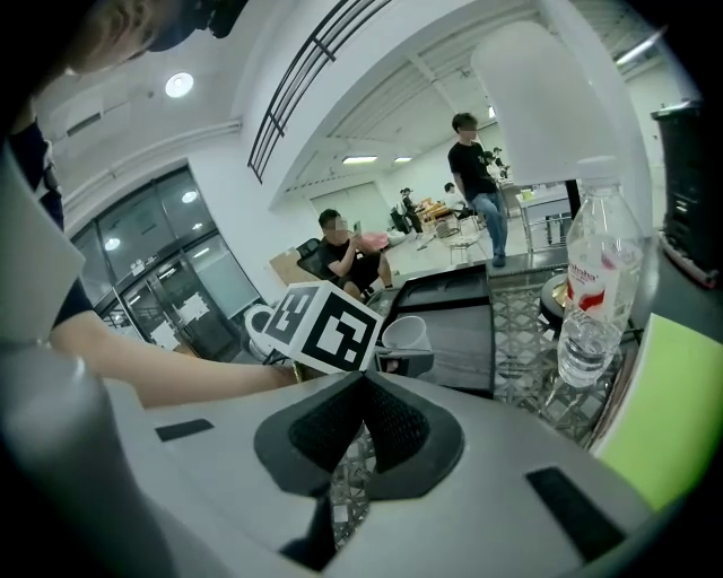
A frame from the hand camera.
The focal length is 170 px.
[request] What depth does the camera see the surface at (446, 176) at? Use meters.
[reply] Its depth is about 4.517 meters.
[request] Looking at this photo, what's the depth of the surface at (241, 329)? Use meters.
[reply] 3.133 meters, roughly.
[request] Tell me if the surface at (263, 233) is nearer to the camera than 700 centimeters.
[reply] Yes.
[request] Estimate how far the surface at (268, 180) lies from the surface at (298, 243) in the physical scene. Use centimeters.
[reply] Straight line: 154.3 centimeters.
